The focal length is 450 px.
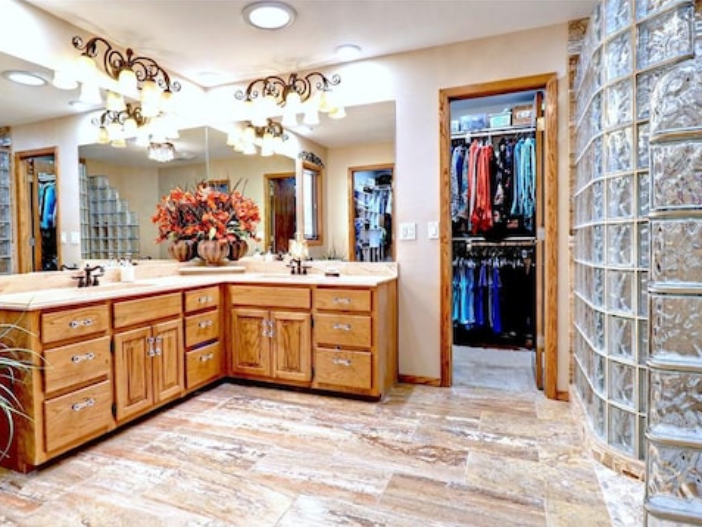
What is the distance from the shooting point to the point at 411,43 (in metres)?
3.10

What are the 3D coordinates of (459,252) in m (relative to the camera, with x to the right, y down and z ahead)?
(1.10, -0.11, 4.64)

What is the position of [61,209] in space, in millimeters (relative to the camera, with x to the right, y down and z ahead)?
(-1812, -335, 2666)

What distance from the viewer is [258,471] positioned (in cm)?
202

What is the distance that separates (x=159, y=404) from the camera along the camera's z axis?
8.53 feet

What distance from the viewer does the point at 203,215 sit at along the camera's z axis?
11.5ft

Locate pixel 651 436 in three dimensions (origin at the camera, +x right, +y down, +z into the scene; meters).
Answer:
(0.59, 0.34, 0.92)

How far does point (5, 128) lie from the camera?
7.55 feet

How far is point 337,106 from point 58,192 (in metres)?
1.97

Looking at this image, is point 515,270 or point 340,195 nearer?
point 340,195

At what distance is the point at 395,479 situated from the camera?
199 centimetres

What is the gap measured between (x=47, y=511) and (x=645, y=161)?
279cm

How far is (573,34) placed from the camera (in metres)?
2.89

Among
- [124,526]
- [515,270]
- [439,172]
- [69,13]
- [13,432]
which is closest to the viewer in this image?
[124,526]

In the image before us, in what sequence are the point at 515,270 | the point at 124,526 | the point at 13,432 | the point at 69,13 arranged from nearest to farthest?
the point at 124,526
the point at 13,432
the point at 69,13
the point at 515,270

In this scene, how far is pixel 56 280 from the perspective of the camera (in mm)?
2593

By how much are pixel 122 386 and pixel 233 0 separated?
87.1 inches

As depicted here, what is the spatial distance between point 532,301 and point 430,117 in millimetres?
2170

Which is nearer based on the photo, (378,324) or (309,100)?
(378,324)

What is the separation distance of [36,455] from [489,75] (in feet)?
11.1

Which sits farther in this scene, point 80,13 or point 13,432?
point 80,13

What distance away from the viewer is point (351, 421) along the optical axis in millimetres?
2600

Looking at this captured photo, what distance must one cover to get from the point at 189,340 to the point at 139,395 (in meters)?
0.48
